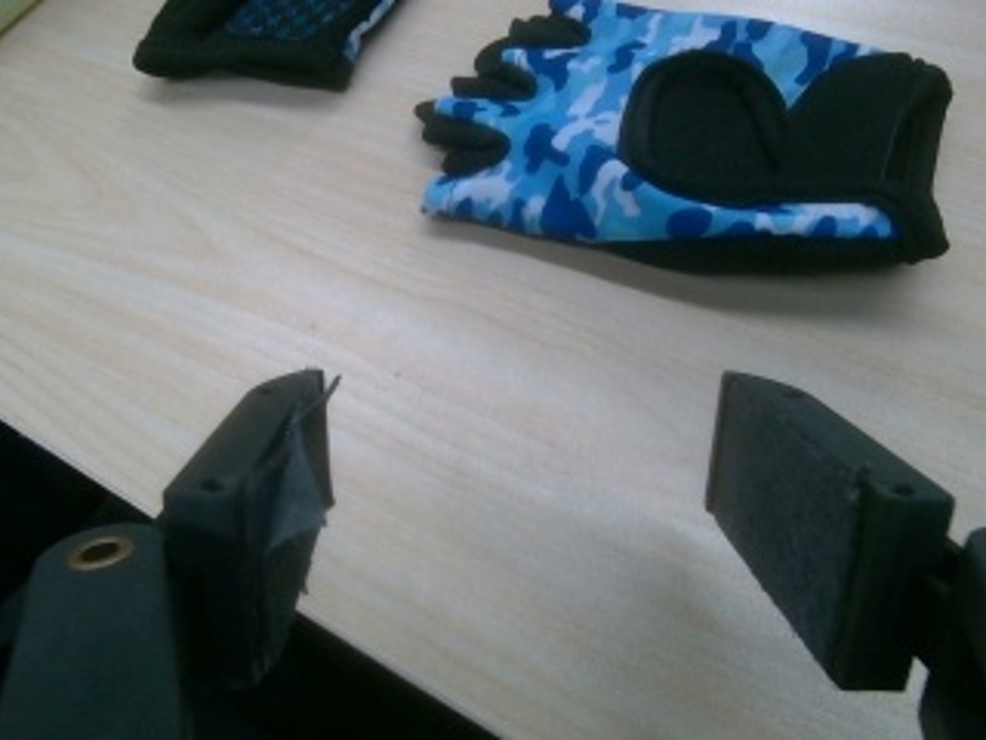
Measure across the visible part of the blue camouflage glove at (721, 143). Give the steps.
Physical span ≈ 12.3 cm
Endpoints: (420, 106), (931, 170)
Span in pixels = sqrt((931 - 420)^2 + (170 - 106)^2) = 515 px
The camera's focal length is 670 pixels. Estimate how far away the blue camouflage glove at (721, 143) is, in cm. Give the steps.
Distance from the camera = focal length * physical span / span in pixels = 670 * 12.3 / 515 = 16.0 cm
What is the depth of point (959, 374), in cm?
13.5
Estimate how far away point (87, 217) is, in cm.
19.2
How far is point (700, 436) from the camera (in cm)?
13.6
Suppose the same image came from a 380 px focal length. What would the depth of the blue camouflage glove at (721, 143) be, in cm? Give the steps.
Distance from the camera = focal length * physical span / span in pixels = 380 * 12.3 / 515 = 9.1 cm
